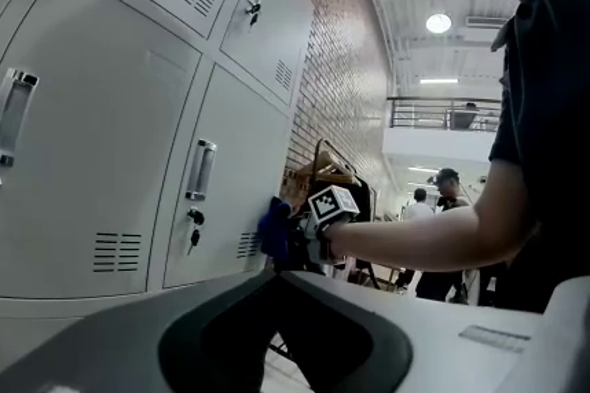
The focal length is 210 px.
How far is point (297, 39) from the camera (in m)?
0.576
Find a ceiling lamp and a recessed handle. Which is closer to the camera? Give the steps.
Ceiling lamp: at (439, 21), depth ≈ 316.3 cm
Recessed handle: at (204, 158), depth ≈ 36.1 cm
Comparison: 36.1 < 316.3
Answer: recessed handle
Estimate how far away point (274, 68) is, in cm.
50.3
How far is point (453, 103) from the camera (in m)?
3.971
